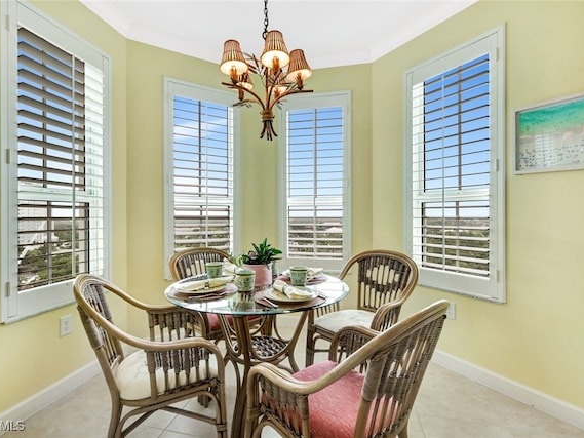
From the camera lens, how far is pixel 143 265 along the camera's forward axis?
9.35 ft

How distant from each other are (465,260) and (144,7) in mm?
3385

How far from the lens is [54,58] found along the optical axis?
206 centimetres

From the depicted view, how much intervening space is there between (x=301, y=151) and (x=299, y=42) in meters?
1.08

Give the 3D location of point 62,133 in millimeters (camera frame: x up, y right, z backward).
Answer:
(612, -1653, -2104)

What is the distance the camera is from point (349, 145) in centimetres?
330

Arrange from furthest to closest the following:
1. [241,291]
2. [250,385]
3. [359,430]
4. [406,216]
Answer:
[406,216] > [241,291] > [250,385] > [359,430]

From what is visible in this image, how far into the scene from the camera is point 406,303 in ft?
9.66

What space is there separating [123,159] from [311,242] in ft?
6.76

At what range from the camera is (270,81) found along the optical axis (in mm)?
2014

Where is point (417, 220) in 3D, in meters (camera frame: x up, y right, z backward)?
(-0.01, 1.17, -2.87)

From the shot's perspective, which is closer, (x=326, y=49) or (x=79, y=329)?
(x=79, y=329)

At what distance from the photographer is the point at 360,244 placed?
3310mm

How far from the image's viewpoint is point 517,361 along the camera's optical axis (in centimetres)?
220

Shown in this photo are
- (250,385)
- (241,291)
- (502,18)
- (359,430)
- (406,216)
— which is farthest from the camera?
(406,216)

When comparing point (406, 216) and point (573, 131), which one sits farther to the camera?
point (406, 216)

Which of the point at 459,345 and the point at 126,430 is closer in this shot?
the point at 126,430

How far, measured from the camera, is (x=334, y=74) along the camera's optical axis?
10.9 feet

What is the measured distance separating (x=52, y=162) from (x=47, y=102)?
16.2 inches

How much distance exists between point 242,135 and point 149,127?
3.23ft

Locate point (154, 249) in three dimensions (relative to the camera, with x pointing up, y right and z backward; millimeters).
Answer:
(-302, -1352, -2904)

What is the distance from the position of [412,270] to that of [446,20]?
213cm

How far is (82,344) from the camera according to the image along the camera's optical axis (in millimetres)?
2306
